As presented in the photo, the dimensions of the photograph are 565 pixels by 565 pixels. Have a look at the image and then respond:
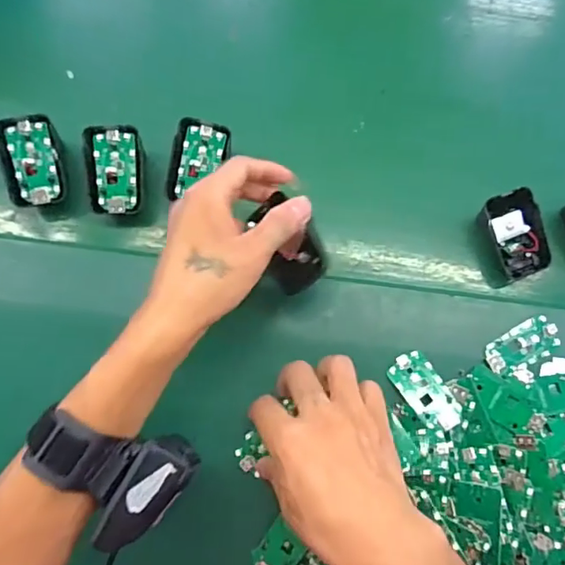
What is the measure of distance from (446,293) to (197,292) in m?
0.20

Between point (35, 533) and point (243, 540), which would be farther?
point (243, 540)

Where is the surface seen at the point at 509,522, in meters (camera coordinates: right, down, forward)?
(0.160, 0.168, 0.351)

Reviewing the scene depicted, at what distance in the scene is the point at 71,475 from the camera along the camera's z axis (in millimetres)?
310

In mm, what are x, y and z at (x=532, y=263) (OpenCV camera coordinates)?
(210, -16, 411)

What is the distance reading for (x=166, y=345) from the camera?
1.063ft

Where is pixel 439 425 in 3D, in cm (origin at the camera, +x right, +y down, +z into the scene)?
(11.8, 10.6, 37.6)

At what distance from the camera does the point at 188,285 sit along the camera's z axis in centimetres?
32.6

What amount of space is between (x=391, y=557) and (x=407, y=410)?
119mm

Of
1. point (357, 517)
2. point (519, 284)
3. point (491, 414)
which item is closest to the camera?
point (357, 517)

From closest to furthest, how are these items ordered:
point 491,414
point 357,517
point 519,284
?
1. point 357,517
2. point 491,414
3. point 519,284

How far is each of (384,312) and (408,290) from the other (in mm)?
26

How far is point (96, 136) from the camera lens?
43.7 centimetres

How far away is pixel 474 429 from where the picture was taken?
1.255 feet

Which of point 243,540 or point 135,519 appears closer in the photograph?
point 135,519

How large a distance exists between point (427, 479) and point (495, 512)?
0.05m

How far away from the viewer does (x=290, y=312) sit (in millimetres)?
430

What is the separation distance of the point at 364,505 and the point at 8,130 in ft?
1.27

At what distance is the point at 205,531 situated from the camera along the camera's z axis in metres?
0.40

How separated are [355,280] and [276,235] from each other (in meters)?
0.10

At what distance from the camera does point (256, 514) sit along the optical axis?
41.0cm

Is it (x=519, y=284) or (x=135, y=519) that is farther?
(x=519, y=284)

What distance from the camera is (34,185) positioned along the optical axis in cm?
44.9
